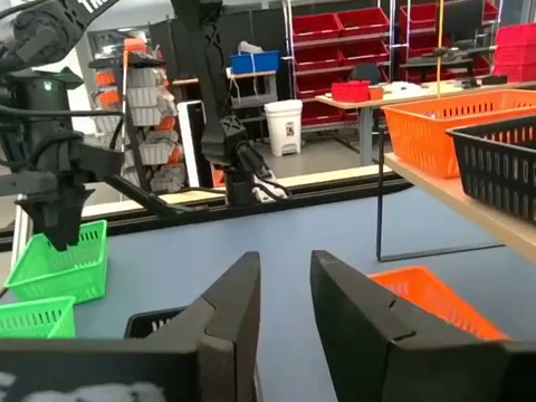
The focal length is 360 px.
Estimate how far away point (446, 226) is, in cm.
51.4
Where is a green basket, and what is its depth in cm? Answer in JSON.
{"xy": [55, 274], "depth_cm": 40.7}
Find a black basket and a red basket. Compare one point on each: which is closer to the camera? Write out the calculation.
Black basket: pixel (532, 158), depth ≈ 19.9 cm
Red basket: pixel (365, 21), depth ≈ 352.7 cm
Depths: 19.9 < 352.7
Closer: black basket
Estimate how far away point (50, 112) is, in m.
0.393
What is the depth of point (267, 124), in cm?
368.4
